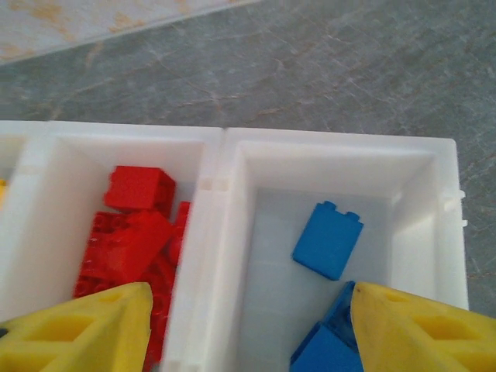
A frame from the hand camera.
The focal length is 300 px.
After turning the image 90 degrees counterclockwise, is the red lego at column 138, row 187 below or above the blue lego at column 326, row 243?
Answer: below
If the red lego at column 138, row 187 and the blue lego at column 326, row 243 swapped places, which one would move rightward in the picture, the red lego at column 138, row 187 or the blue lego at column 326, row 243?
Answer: the red lego
